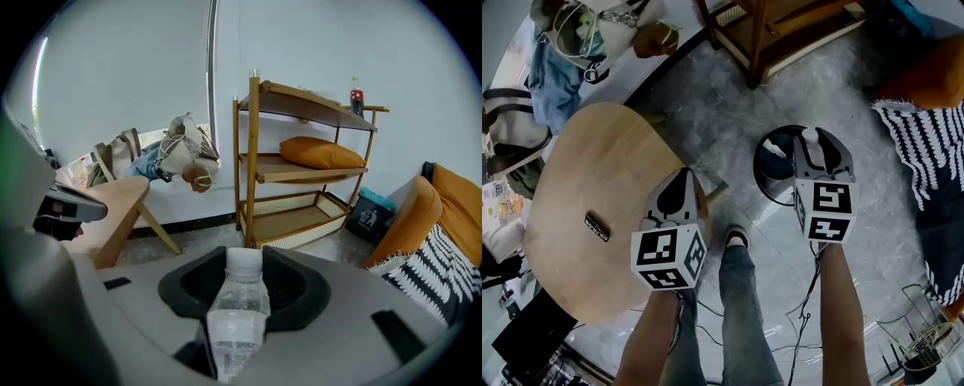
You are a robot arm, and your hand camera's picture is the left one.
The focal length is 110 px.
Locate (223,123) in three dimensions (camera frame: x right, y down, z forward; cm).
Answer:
(-9.1, -30.0, 44.2)

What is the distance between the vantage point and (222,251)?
0.295ft

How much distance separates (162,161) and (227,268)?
1.393 feet

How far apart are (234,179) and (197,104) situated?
1.567 ft

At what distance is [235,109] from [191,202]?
0.502 meters

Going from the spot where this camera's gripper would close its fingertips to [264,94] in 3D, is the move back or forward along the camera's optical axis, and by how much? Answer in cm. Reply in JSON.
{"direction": "forward", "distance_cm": 10.5}

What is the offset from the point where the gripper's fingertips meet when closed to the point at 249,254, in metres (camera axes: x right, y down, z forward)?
(0.012, 0.000, -0.015)

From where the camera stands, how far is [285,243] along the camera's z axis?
480mm

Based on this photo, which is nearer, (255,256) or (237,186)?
(255,256)

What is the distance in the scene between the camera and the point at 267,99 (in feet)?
0.809

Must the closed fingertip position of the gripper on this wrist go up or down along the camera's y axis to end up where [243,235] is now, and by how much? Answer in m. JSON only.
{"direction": "down", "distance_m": 0.204}

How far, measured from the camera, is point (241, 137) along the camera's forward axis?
1.667ft

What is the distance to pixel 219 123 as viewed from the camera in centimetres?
43.6

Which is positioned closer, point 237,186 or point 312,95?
point 312,95

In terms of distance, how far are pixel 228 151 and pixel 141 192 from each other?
387mm

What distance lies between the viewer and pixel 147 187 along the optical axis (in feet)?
0.869

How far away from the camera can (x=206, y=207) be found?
63.3 centimetres

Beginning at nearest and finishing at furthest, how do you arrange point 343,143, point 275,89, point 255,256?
point 255,256
point 275,89
point 343,143

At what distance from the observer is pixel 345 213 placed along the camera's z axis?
1.786 feet

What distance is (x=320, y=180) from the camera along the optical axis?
1.157 ft

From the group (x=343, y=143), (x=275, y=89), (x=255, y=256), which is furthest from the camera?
(x=343, y=143)

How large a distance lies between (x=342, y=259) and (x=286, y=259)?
0.731 metres

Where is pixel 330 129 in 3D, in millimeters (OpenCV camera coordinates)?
(581, -425, 593)

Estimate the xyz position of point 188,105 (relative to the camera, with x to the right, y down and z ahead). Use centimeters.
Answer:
(-31.1, -48.4, 49.8)

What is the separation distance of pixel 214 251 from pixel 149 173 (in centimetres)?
53.6

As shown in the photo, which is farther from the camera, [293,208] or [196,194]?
[293,208]

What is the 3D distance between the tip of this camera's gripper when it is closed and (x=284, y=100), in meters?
0.343
